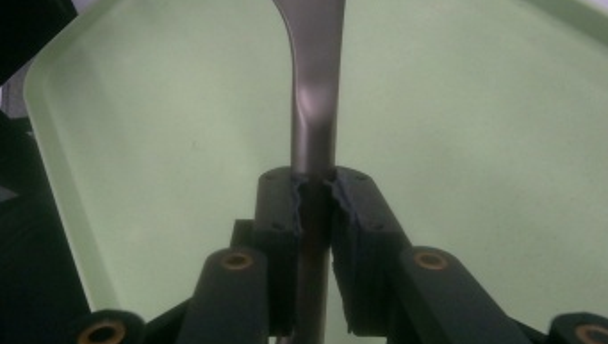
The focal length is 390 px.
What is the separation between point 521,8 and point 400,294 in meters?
0.18

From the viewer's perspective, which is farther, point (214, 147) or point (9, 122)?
point (9, 122)

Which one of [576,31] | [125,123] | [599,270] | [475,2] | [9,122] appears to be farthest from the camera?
[9,122]

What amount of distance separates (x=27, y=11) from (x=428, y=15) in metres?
0.31

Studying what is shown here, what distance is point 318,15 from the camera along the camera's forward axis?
0.09 meters

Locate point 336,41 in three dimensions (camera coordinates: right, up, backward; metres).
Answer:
(0.007, 0.030, -0.090)

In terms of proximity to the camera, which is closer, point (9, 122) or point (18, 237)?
point (18, 237)

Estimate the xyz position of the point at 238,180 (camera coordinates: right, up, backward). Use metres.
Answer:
(-0.035, -0.005, -0.203)

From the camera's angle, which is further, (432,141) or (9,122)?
(9,122)

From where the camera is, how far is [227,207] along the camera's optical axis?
200 millimetres

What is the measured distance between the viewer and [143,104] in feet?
0.80

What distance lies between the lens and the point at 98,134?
0.25 metres

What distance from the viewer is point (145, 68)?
10.09 inches

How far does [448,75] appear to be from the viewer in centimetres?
18.8

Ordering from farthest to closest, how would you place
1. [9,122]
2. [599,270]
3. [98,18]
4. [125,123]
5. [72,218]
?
[9,122]
[98,18]
[125,123]
[72,218]
[599,270]

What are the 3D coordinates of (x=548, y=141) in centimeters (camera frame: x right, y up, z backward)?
(9.9, 1.2, -16.4)

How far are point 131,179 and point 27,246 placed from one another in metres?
0.08

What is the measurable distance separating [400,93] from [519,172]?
63 mm

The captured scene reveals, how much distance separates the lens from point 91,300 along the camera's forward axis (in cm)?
19.2

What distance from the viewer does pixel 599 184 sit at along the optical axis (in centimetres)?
15.3

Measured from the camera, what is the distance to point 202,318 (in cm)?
5.5

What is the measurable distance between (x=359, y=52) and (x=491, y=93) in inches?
2.67

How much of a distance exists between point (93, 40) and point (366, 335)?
30.3 centimetres
